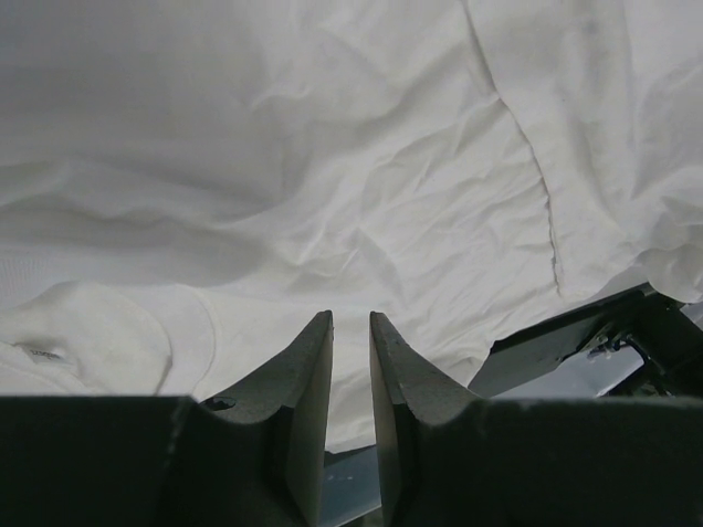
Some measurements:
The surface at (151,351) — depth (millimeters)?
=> 190 millimeters
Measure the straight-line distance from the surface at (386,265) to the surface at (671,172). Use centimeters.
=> 21.1 centimeters
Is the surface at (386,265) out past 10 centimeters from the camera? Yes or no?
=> Yes
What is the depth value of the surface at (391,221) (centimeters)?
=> 19.4 centimeters
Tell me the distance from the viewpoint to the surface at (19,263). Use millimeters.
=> 133 millimeters
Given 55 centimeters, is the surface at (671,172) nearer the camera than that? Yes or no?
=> Yes
